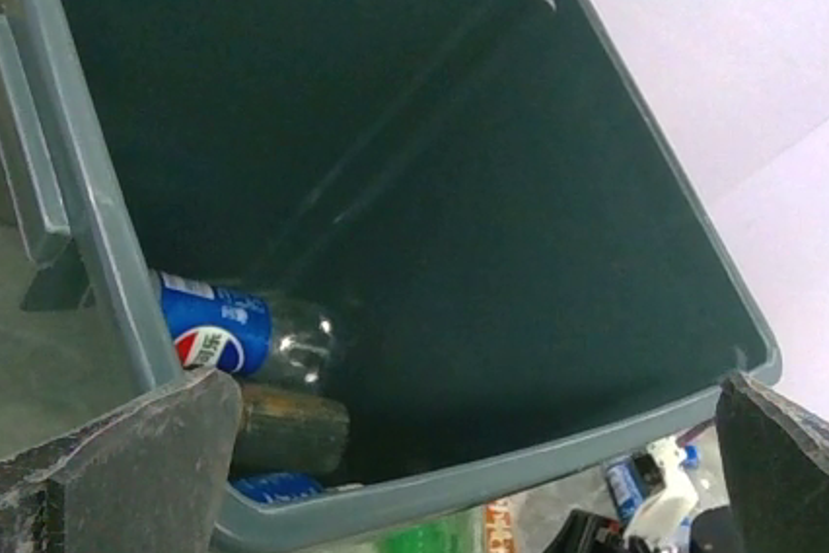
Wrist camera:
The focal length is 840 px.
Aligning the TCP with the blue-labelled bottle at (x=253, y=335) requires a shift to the left.
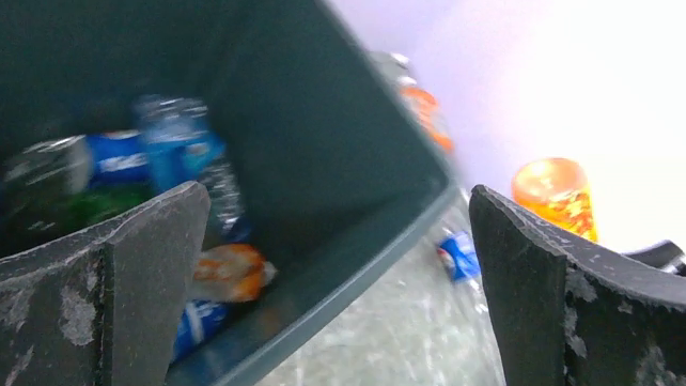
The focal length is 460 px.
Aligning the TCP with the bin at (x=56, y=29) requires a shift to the left.
